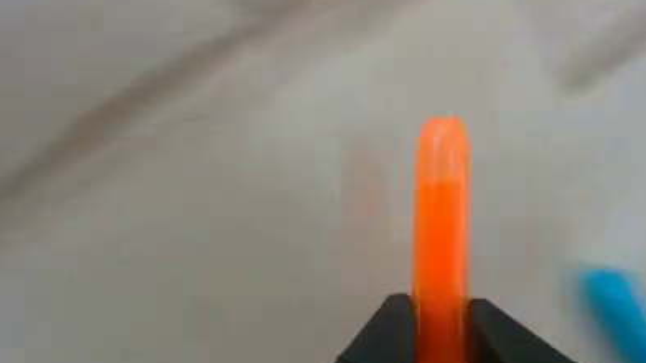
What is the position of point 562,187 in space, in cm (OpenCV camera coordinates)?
(6.6, 0.1, 13.9)

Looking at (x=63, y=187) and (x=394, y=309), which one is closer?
(x=394, y=309)

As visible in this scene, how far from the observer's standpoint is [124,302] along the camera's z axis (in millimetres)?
120

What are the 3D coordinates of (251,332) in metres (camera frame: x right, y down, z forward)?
(-0.016, 0.035, 0.124)

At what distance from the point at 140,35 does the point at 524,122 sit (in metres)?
0.094

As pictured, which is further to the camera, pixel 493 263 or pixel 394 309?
pixel 493 263

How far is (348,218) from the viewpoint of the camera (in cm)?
12.9

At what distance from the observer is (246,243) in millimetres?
125

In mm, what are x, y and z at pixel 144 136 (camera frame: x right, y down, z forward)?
(-37, -9, 121)

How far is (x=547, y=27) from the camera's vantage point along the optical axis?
13.9 centimetres

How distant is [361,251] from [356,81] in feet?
0.133

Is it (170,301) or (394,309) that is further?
(170,301)

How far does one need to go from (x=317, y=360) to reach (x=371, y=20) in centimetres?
8.2

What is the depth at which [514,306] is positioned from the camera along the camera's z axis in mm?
136

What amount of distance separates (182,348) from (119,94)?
0.185ft

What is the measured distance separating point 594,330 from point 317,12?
0.114 meters

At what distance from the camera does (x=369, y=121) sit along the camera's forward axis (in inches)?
5.12

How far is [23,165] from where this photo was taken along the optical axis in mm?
117

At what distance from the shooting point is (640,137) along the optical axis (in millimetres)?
144

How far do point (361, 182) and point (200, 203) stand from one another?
0.037m

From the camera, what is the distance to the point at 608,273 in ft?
0.466
